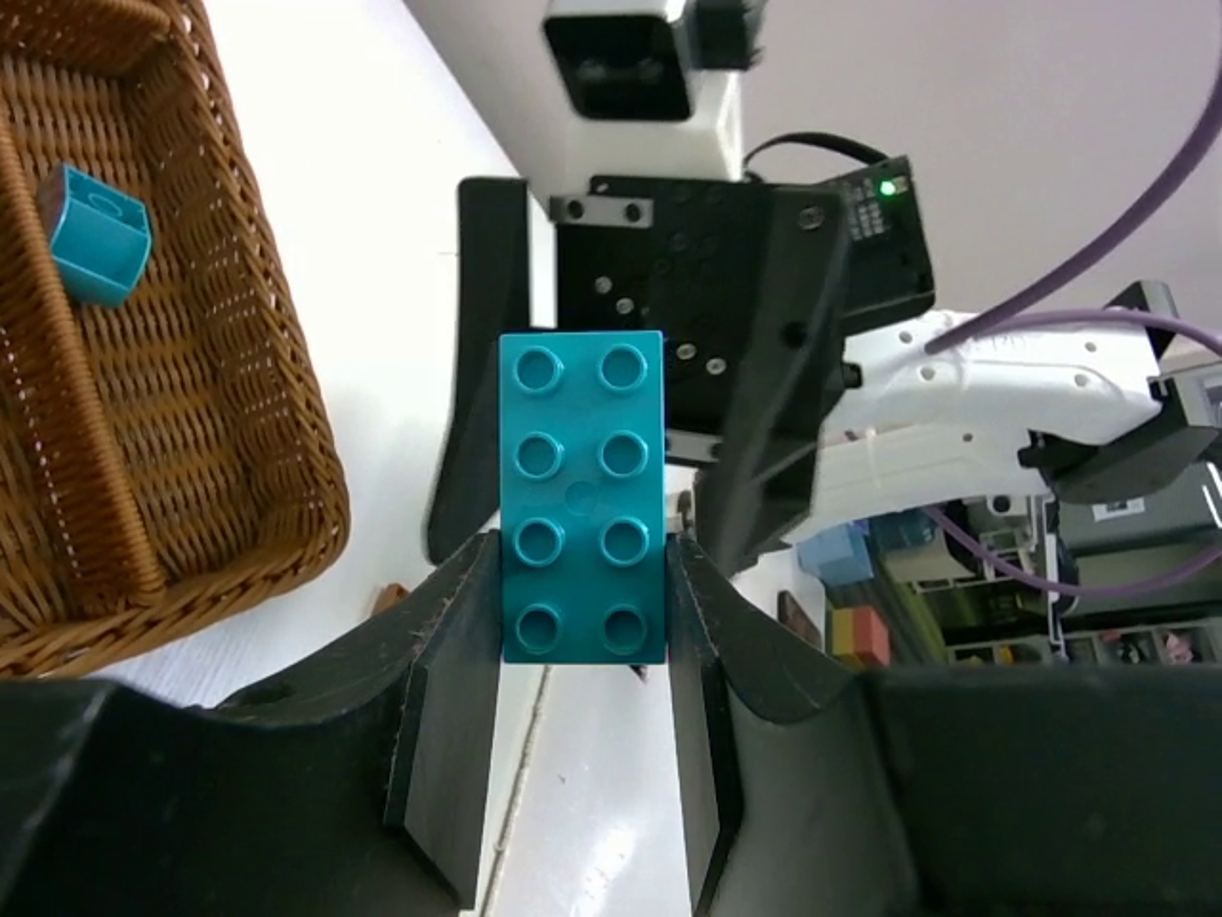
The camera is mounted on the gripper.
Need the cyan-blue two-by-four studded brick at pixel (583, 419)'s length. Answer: 62 mm
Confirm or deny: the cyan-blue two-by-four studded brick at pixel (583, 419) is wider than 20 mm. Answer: yes
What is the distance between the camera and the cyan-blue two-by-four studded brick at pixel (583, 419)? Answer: 142 mm
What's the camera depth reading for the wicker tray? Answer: 348 mm
